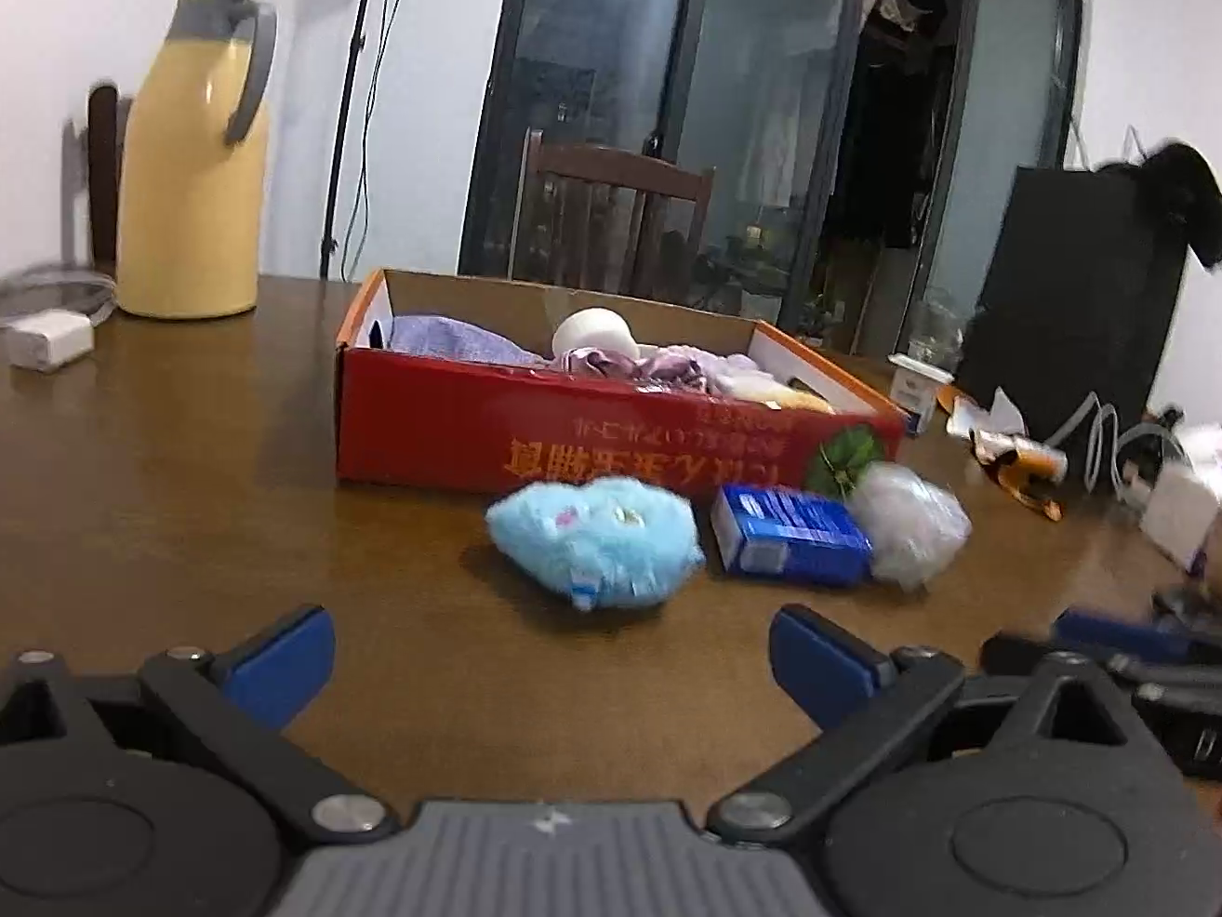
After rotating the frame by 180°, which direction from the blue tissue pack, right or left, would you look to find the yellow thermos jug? Right
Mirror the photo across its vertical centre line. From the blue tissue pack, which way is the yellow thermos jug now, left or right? Right
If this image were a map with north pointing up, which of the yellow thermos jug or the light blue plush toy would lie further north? The yellow thermos jug
